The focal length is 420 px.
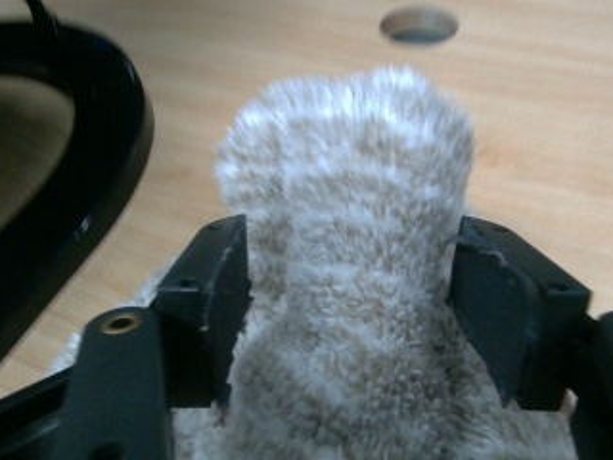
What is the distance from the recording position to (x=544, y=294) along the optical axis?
2.69 inches

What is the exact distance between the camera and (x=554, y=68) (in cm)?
23.1

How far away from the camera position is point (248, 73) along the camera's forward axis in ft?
0.83

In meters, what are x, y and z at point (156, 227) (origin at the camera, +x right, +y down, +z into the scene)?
(-0.068, -0.001, 0.189)

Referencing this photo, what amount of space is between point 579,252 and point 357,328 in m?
0.12

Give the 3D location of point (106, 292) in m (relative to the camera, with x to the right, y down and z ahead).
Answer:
(-0.082, 0.026, 0.171)

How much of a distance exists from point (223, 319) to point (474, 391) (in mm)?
63

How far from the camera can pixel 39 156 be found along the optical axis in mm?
226

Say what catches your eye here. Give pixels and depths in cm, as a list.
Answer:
- fluffy sock [353, 317]: 9.9 cm

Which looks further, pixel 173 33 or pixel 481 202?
pixel 173 33

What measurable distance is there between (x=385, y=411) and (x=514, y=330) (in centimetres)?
3.6

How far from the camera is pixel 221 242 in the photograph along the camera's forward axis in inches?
3.42

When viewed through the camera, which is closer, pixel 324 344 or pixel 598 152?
pixel 324 344

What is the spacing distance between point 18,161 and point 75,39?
0.321ft

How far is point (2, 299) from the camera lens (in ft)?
0.53

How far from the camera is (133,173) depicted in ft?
0.67

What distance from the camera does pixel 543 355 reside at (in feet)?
0.23
